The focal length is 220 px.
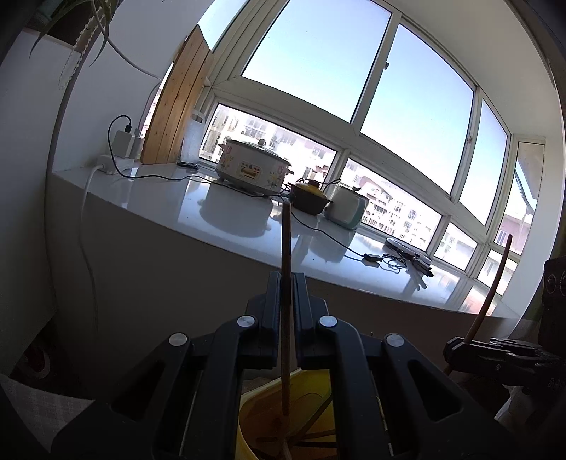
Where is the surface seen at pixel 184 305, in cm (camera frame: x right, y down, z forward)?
(-13.7, 11.4, 26.8)

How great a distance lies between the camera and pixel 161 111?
46.9cm

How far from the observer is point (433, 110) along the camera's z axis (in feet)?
3.088

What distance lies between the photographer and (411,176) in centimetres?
103.1

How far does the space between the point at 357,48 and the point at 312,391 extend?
4.301 feet

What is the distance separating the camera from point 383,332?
1.075 ft

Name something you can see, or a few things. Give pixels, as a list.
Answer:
- yellow container (258, 418)
- light wooden chopstick (286, 248)

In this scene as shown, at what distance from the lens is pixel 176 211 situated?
30.4 centimetres

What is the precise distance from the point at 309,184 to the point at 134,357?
2.614ft

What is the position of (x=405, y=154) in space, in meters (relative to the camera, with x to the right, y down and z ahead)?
(0.667, -0.378, 1.011)

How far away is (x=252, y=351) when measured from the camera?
66 mm

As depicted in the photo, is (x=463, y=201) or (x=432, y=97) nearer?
(x=432, y=97)

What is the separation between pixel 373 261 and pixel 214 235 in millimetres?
392

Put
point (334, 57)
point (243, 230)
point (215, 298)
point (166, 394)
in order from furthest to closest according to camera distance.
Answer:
point (334, 57)
point (243, 230)
point (215, 298)
point (166, 394)

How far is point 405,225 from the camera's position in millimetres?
1152

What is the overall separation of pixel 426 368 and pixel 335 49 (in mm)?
1214

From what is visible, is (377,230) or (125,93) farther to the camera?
(377,230)

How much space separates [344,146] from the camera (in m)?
0.948
